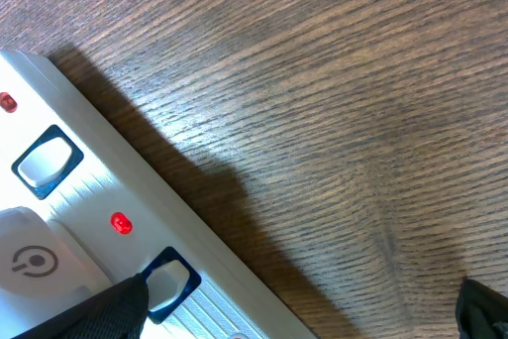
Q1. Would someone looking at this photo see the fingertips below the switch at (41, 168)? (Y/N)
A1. Y.

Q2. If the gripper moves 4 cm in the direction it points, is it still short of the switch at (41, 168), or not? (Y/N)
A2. N

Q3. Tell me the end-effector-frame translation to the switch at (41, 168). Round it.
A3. 9 cm left, then 3 cm up, then 3 cm forward.

